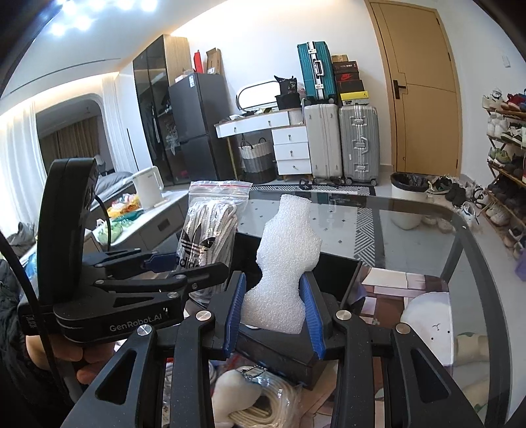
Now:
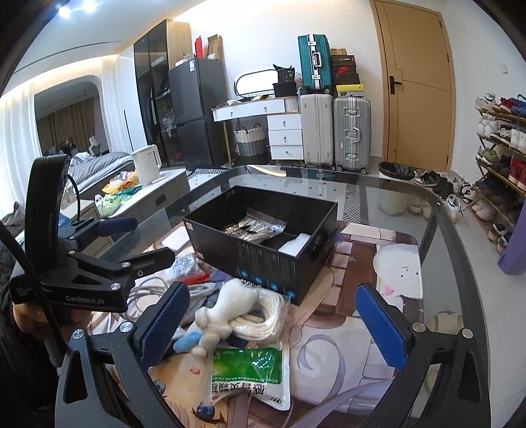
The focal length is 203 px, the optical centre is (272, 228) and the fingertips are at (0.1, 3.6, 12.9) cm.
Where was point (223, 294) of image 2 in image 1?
[220, 389]
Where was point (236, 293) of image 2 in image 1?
[234, 389]
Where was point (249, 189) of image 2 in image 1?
[255, 239]
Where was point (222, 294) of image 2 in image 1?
[218, 389]
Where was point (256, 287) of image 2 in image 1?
[261, 372]
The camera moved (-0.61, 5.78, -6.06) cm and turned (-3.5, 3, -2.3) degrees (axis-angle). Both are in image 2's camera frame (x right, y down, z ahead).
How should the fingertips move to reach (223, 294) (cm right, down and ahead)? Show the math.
Match in image 1: (220, 389)
Lens distortion: too large to triangulate
Depth by eye ≈ 18.5 cm
Right of the camera ≈ -4.8 cm
Down from the camera ≈ 6.5 cm
Offset = (right, down, depth) − fingertips = (-4.8, 6.5, 18.5) − (0.1, 3.6, 12.9) = (-4.9, 2.9, 5.6) cm
Would the fingertips close on that exact spot? no
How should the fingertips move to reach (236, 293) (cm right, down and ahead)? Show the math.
Match in image 1: (234, 389)
Lens distortion: too large to triangulate
Depth by eye ≈ 18.6 cm
Right of the camera ≈ -3.5 cm
Down from the camera ≈ 6.3 cm
Offset = (right, down, depth) − fingertips = (-3.5, 6.3, 18.6) − (0.1, 3.6, 12.9) = (-3.6, 2.7, 5.7) cm
Would the fingertips close on that exact spot? no
